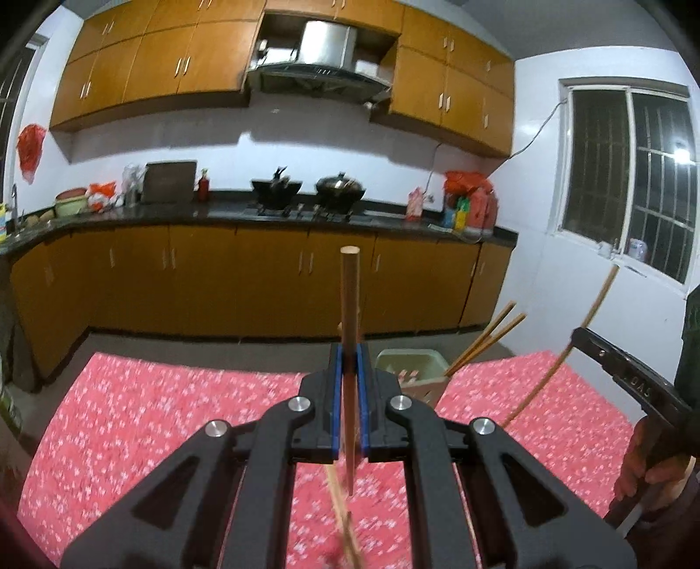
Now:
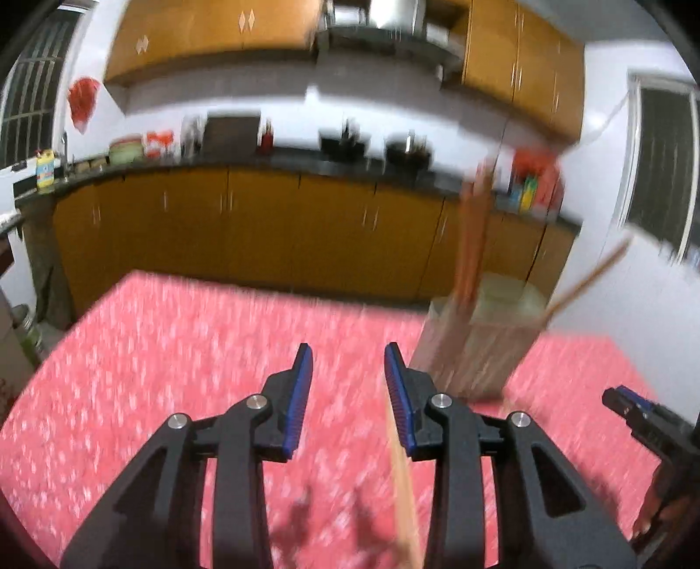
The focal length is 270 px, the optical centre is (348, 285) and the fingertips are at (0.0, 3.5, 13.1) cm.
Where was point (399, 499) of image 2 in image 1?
[341, 527]
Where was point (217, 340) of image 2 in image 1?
[180, 415]
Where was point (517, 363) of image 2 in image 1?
[438, 402]
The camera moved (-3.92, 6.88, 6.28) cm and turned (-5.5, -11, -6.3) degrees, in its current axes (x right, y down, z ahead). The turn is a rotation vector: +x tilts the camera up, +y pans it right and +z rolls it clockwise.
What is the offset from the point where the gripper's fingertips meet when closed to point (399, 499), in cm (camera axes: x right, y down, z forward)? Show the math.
Same point in image 1: (341, 527)
Lens distortion: too large to triangulate
Estimated depth ≈ 18.7 cm
Right of the camera ≈ 4.6 cm
Down from the camera ≈ 19.7 cm
From the fingertips = (right, down, depth) - fingertips = (4.6, 19.7, 18.7) - (0.0, 3.5, 13.1) = (4.6, 16.2, 5.6) cm
Is that point where the fingertips would close? no
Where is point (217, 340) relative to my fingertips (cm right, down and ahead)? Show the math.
Same point in image 1: (180, 415)
Lens distortion: too large to triangulate
Estimated depth ≈ 32.8 cm
Right of the camera ≈ -17.7 cm
Down from the camera ≈ 7.4 cm
From the fingertips = (right, down, depth) - fingertips = (-17.7, 7.4, 32.8) - (0.0, 3.5, 13.1) = (-17.7, 3.9, 19.7) cm
Is that point where the fingertips would close? no
